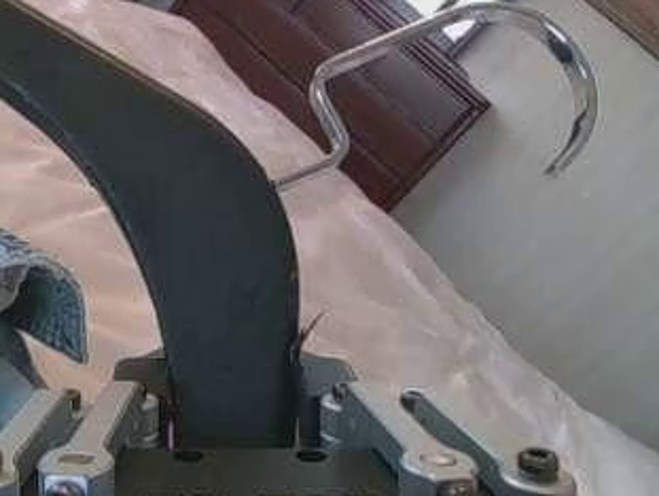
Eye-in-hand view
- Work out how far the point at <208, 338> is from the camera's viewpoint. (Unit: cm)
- 19 cm
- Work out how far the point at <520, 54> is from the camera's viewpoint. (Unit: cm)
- 337 cm
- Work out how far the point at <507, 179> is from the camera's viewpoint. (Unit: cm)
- 346 cm
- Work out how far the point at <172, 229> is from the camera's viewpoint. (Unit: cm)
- 19 cm
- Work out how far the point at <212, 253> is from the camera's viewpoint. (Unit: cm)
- 19 cm
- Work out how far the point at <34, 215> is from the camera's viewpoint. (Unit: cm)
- 61 cm
